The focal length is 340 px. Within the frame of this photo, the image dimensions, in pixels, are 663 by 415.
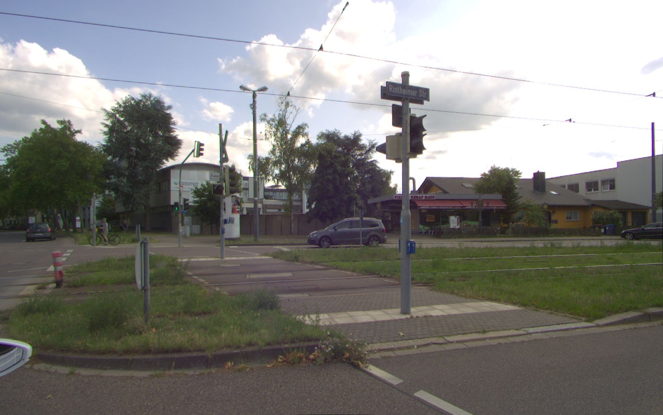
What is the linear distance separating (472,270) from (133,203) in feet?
150

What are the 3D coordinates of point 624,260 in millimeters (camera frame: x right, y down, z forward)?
(11003, 1693, 12735)

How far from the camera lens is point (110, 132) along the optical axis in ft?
139

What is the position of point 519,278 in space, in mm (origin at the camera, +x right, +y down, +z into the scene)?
(4593, 1532, 8297)

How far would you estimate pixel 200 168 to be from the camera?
160 feet

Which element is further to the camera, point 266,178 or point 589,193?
point 589,193

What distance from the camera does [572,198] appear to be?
4327 centimetres

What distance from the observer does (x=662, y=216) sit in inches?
1619

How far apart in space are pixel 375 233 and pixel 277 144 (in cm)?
1865

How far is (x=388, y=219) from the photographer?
123 feet

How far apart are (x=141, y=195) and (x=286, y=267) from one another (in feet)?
131

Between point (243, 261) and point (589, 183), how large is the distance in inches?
2289

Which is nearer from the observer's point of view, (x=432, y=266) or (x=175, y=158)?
(x=432, y=266)

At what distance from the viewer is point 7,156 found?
2082 inches

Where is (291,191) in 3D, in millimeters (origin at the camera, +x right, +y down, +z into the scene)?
(-3886, -2054, 32908)

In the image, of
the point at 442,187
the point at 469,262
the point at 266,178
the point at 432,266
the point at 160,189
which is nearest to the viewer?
the point at 432,266

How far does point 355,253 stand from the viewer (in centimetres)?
1419

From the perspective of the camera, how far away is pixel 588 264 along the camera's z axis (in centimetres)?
1185

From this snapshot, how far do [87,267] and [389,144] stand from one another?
10.7 meters

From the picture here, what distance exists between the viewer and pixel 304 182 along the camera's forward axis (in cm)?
3299

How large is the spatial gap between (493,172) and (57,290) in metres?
39.0

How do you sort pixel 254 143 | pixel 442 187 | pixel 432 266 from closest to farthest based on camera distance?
pixel 432 266 < pixel 254 143 < pixel 442 187
